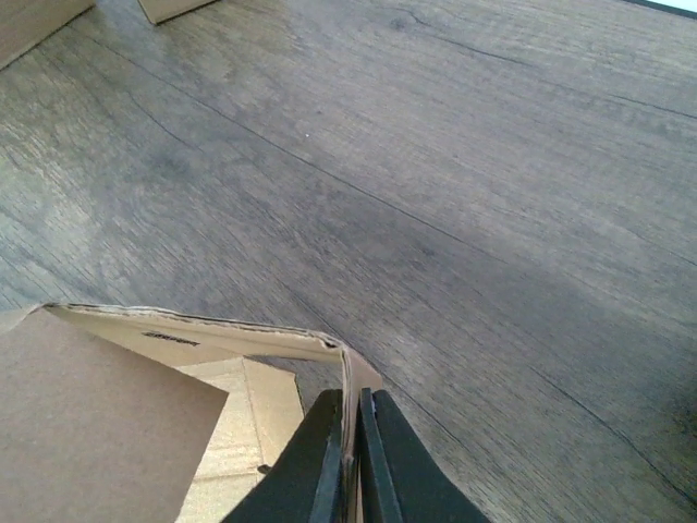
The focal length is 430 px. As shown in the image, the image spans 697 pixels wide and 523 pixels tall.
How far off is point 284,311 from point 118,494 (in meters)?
0.130

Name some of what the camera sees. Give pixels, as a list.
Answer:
- box (196, 338)

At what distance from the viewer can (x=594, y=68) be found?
10.30 inches

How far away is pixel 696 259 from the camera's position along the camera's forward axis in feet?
0.640

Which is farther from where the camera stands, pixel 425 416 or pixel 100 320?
pixel 425 416

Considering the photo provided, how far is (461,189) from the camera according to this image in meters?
0.233

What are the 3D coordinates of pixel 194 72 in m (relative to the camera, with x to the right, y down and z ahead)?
(-0.114, -0.142, 0.317)

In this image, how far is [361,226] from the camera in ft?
0.756

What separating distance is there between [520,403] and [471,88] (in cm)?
19.2

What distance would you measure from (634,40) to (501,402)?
249mm

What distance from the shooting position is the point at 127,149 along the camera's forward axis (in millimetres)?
286

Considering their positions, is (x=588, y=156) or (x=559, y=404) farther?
(x=588, y=156)

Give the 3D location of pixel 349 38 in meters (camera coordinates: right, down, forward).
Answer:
(0.002, -0.163, 0.310)

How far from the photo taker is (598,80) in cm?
25.6

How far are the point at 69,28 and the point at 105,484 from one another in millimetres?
427

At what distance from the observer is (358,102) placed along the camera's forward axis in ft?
0.906

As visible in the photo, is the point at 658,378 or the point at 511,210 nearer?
the point at 658,378

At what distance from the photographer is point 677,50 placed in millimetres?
258
